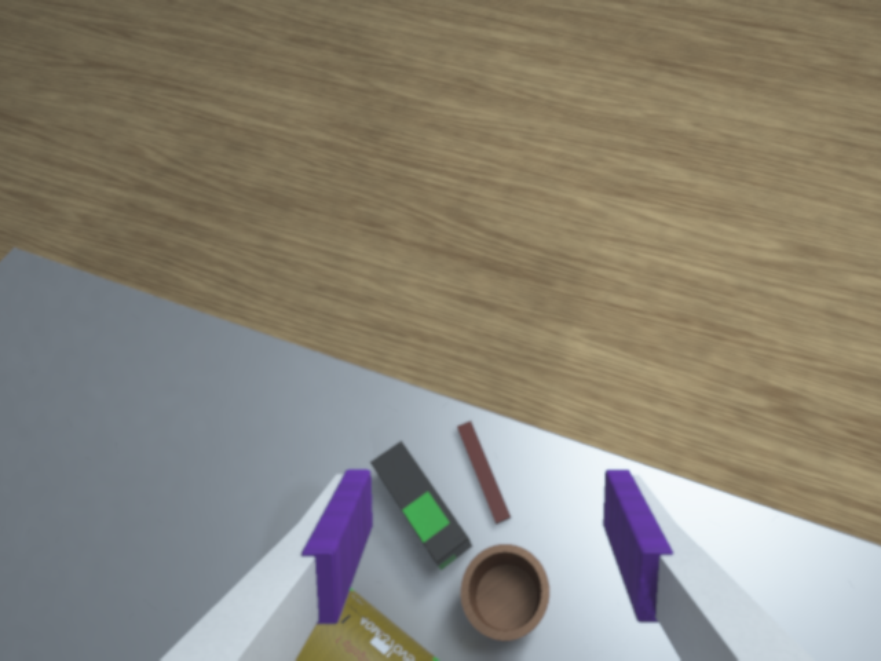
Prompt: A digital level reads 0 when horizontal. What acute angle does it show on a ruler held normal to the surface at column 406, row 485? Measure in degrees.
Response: 90

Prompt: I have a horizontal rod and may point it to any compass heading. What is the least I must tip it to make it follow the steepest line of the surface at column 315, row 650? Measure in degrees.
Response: 6

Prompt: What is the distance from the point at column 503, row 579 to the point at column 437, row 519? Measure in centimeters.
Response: 5.3

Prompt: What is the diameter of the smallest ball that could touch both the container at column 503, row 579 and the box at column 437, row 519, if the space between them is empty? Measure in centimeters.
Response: 1.2

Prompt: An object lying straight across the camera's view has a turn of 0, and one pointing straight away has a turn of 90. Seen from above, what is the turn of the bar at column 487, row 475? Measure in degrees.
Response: 70

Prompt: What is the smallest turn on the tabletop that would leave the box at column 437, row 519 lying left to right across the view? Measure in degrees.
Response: 56

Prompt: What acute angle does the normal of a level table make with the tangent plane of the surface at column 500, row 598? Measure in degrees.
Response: 90

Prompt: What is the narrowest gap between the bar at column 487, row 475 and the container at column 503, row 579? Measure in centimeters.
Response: 2.0

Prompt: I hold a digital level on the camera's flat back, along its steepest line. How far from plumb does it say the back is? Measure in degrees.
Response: 59

